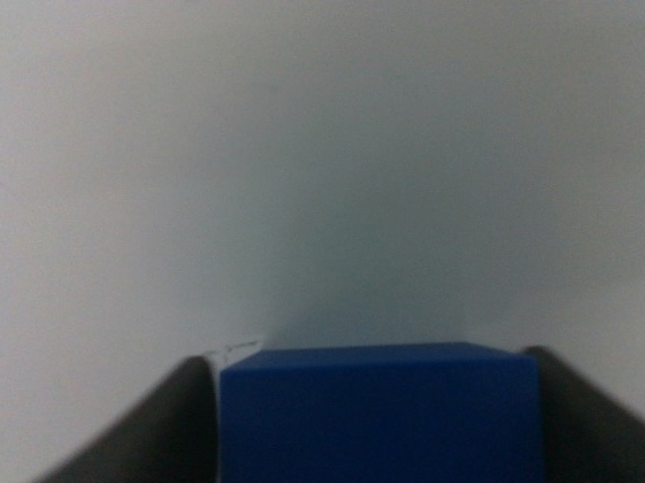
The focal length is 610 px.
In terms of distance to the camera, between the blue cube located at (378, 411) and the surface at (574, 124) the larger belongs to the surface at (574, 124).
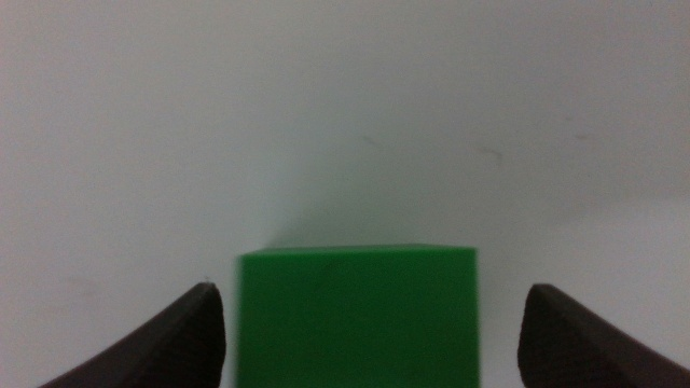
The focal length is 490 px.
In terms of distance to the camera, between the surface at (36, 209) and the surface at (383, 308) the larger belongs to the surface at (36, 209).
